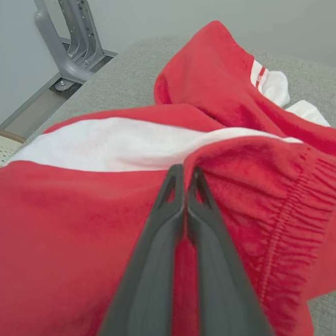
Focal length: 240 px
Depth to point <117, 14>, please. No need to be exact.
The depth is 60 centimetres.

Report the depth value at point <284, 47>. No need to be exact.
I'd say 49 centimetres.

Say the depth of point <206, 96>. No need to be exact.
Point <206, 96> sits about 14 centimetres away.

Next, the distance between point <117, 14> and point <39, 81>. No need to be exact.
roughly 28 centimetres

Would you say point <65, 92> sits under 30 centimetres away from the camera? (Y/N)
N.

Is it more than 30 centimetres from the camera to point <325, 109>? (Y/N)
N.

